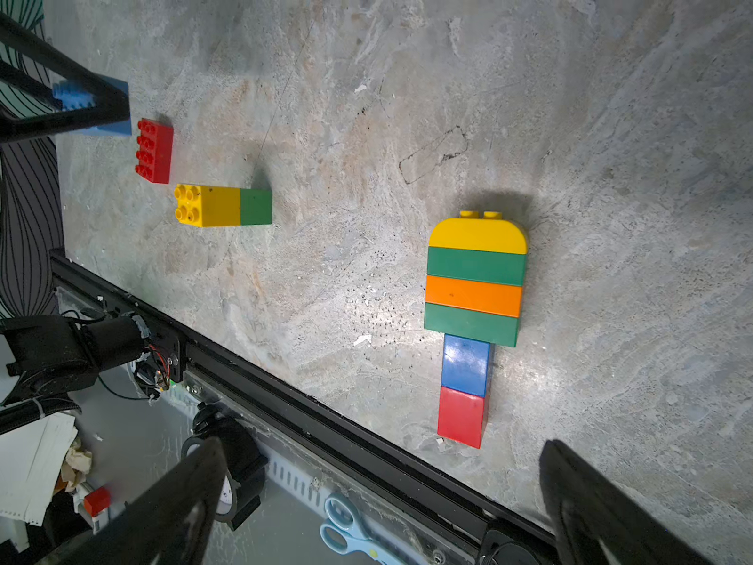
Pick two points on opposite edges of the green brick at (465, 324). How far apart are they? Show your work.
Actual size ≈ 6.2 cm
Opposite edges: (424, 317), (517, 333)
Size in pixels = √((517 − 424)² + (333 − 317)²) = 94 px
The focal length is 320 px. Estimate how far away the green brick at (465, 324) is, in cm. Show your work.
Distance from the camera = focal length × actual size / size in pixels = 320 × 6.2 / 94 = 21.1 cm
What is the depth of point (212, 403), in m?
0.422
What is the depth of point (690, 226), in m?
0.183
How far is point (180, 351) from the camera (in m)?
0.429
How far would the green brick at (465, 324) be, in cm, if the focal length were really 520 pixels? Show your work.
Distance from the camera = focal length × actual size / size in pixels = 520 × 6.2 / 94 = 34.3 cm
